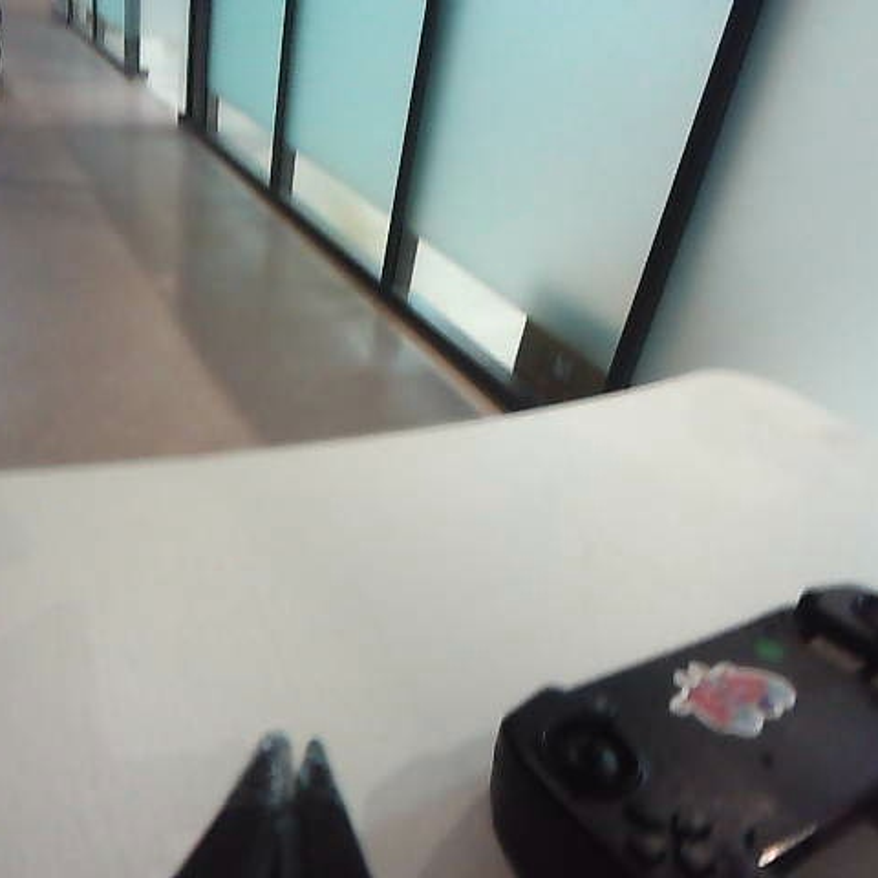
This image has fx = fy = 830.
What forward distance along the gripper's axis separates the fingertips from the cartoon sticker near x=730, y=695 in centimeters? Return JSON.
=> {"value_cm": 15.5}
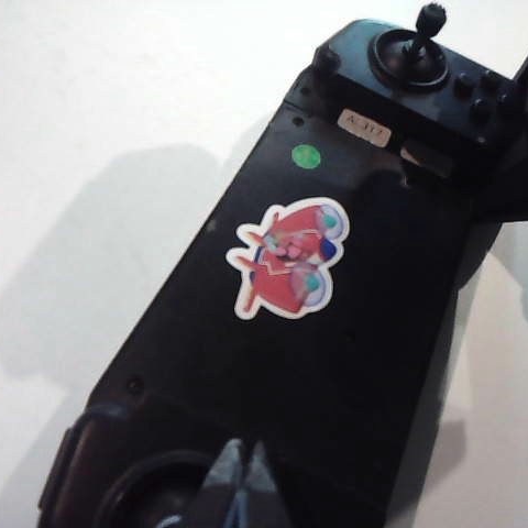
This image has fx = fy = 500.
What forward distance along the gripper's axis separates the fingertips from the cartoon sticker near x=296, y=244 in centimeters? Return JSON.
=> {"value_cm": 7.5}
